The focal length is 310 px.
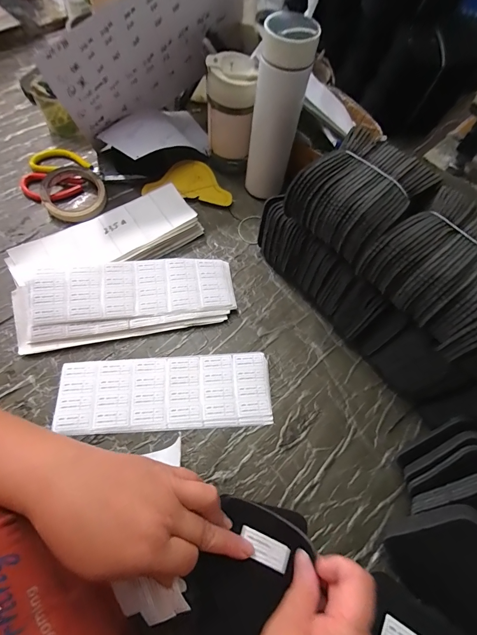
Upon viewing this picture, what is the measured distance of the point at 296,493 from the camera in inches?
13.86

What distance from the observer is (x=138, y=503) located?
23.1 cm

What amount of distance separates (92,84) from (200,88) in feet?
0.765

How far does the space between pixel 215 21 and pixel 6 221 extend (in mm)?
444

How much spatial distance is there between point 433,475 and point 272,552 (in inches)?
7.45

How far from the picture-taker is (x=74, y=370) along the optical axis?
1.277 ft

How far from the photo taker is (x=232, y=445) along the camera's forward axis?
1.213 feet

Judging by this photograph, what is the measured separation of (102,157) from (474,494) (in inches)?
27.15

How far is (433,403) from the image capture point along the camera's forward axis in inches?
14.88

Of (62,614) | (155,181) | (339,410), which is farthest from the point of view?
(155,181)

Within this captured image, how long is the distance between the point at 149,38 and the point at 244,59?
134mm

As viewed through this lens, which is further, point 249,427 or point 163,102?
point 163,102

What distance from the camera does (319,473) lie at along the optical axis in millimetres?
363

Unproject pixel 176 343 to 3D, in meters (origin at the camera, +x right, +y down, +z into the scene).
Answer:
(-0.083, 0.035, 0.421)

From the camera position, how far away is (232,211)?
52.5cm

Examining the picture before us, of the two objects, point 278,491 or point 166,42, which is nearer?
point 278,491

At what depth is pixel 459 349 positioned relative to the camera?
0.952ft

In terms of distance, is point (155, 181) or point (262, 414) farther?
point (155, 181)

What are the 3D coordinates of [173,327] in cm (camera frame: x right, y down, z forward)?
(-8.8, 1.3, 42.2)

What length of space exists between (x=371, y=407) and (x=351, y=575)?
0.209 meters

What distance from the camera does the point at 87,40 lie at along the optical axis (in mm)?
380

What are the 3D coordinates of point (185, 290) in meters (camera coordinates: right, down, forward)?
(-0.074, -0.037, 0.434)

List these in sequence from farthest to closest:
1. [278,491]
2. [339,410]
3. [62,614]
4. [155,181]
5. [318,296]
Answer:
[155,181] > [318,296] > [339,410] > [278,491] > [62,614]
